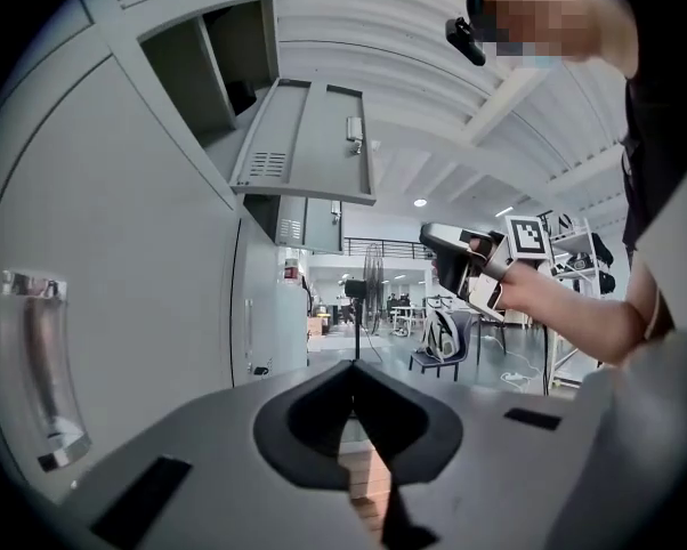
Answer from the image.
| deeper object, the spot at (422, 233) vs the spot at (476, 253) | spot at (422, 233) |
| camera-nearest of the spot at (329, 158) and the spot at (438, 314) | spot at (329, 158) |
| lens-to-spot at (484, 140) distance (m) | 1.153 |
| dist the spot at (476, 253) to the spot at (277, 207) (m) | 0.591 |
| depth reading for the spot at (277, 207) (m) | 0.567 |
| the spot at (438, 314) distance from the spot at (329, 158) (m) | 1.503 |
